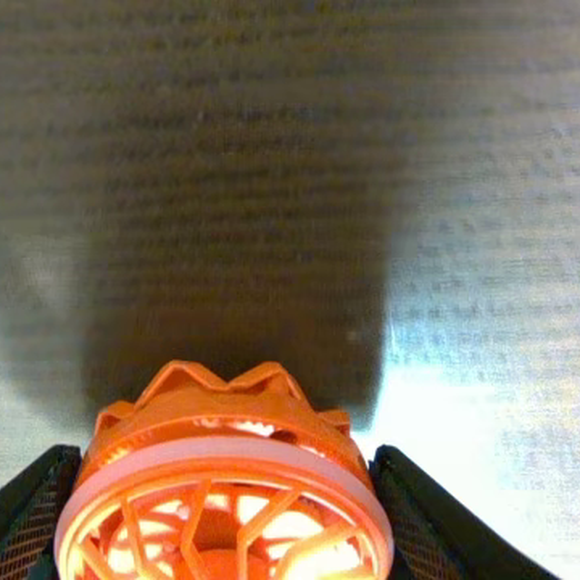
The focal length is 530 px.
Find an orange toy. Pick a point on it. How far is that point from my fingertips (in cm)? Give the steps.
Where the fingertips would meet: pixel (209, 475), depth: about 9.5 cm
Orange toy: pixel (223, 492), depth: about 7.0 cm
Ahead = object depth - fingertip depth = 7.0 - 9.5 = -2.5 cm
Right of the fingertips: about 0.2 cm
Down from the fingertips: about -0.7 cm
Distance = sqrt(ahead^2 + right^2 + down^2) = sqrt((-2.5)^2 + 0.2^2 + (-0.7)^2) = 2.6 cm
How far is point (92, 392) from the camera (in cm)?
9.8
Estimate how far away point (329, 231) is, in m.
0.080
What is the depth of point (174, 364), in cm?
8.6
